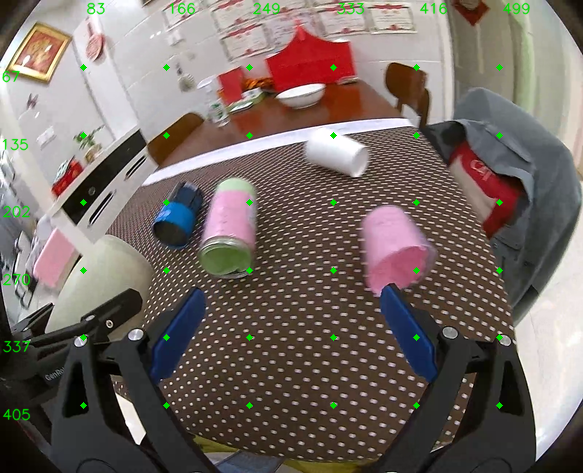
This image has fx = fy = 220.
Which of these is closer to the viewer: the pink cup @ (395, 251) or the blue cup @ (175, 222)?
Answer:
The pink cup.
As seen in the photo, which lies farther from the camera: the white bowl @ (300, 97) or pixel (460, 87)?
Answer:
Pixel (460, 87).
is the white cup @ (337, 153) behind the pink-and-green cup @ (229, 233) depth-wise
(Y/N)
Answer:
Y.
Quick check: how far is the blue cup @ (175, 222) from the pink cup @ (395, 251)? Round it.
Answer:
12 inches.
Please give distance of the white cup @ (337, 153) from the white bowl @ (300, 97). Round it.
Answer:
18 inches.
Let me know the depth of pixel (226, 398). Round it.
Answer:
7 inches.
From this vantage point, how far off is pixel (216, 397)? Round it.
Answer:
7 inches.
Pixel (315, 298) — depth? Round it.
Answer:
9 inches.
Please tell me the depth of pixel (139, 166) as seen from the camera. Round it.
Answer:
52 inches.
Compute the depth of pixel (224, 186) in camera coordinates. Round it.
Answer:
12 inches.
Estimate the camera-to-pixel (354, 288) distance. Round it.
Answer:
9 inches.
